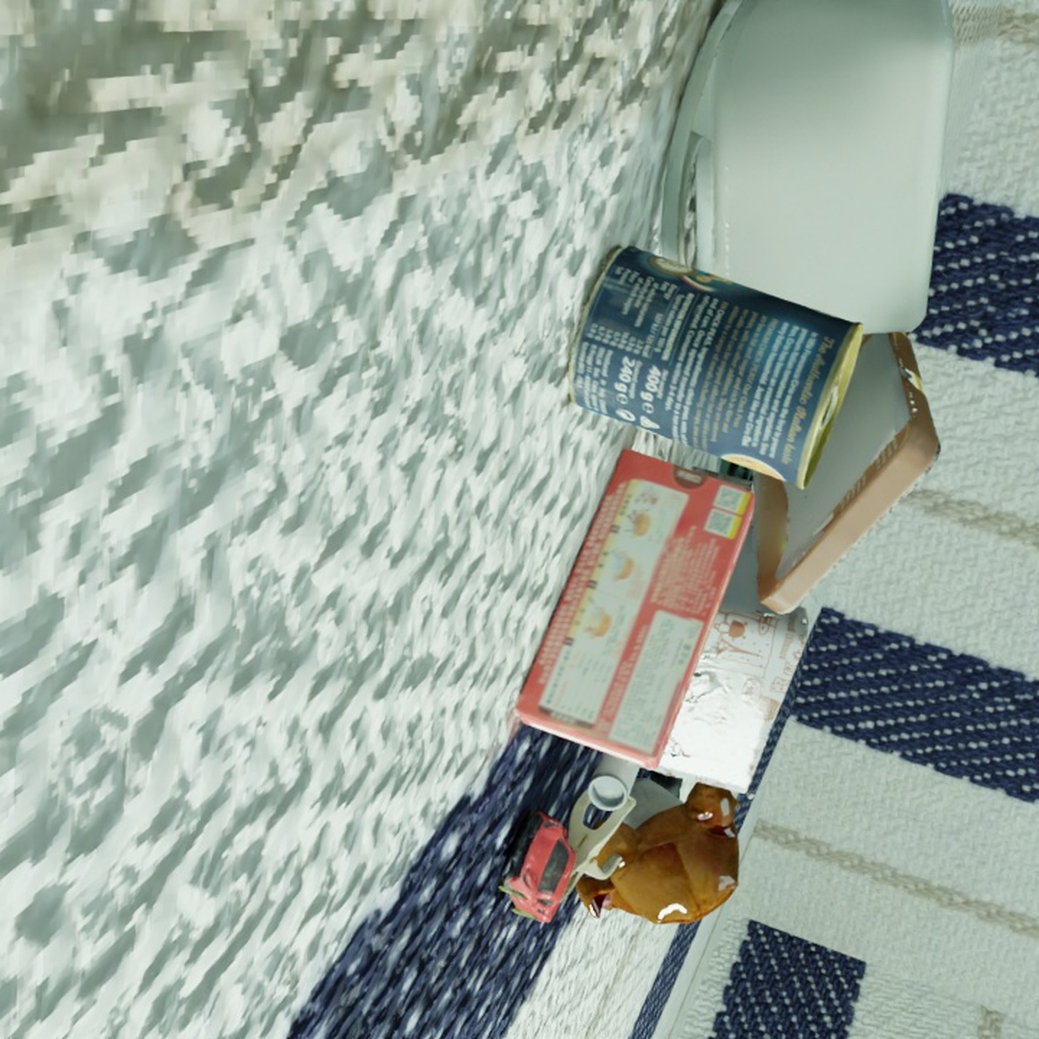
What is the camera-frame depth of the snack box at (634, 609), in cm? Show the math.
Edge pixels: (688, 468), (584, 744)
Physical size across the line of sight ≈ 15.2 cm
Size in pixels = √((688 - 584)² + (744 - 468)²) = 295 px
Focal length ≈ 1320 px
Distance = focal length × physical size / size in pixels = 1320 × 15.2 / 295 = 68.0 cm
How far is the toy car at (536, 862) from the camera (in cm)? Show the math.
Edge pixels: (564, 826), (520, 914)
Physical size across the line of sight ≈ 5.8 cm
Size in pixels = √((564 - 520)² + (914 - 826)²) = 98 px
Distance = focal length × physical size / size in pixels = 1320 × 5.8 / 98 = 78.1 cm
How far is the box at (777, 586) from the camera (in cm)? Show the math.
Edge pixels: (911, 343), (662, 782)
Physical size across the line of sight ≈ 30.3 cm
Size in pixels = √((911 - 662)² + (782 - 343)²) = 505 px
Distance = focal length × physical size / size in pixels = 1320 × 30.3 / 505 = 79.2 cm
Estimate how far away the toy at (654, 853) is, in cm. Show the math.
Edge pixels: (576, 891), (737, 801)
Physical size across the line of sight ≈ 14.5 cm
Size in pixels = √((737 - 576)² + (891 - 801)²) = 184 px
Distance = focal length × physical size / size in pixels = 1320 × 14.5 / 184 = 104.0 cm
